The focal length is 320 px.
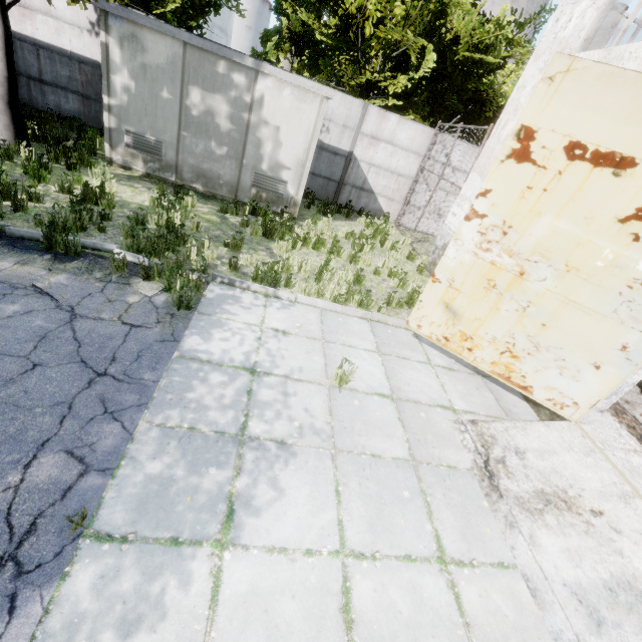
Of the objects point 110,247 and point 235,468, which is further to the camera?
point 110,247

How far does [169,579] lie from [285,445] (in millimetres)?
1430

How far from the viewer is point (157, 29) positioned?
737 centimetres

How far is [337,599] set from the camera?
2459 millimetres

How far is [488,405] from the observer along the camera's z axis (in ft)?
16.9

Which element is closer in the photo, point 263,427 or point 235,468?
point 235,468

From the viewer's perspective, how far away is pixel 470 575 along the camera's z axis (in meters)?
2.91

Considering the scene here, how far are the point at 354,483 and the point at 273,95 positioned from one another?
357 inches

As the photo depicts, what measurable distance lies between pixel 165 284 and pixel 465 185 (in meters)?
8.28

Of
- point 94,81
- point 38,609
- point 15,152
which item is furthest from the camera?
point 94,81

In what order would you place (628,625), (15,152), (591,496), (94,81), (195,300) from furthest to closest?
(94,81) → (15,152) → (195,300) → (591,496) → (628,625)

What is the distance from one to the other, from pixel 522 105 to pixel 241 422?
915 cm

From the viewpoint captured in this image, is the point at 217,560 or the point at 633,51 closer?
the point at 217,560

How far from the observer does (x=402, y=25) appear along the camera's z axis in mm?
11250

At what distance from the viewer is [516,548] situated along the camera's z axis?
10.7 ft

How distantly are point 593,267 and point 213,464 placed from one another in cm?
496

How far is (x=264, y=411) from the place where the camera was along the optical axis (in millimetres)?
3686

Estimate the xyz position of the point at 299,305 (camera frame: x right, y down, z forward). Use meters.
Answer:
(-0.40, -0.28, 5.88)

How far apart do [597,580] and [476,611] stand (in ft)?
4.62

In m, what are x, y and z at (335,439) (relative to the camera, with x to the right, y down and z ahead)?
(0.17, 1.36, 3.67)

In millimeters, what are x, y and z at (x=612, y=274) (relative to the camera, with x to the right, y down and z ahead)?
(3585, -574, 3949)

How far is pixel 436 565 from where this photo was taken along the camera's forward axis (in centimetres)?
289

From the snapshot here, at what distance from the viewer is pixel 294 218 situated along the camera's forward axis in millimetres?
10008
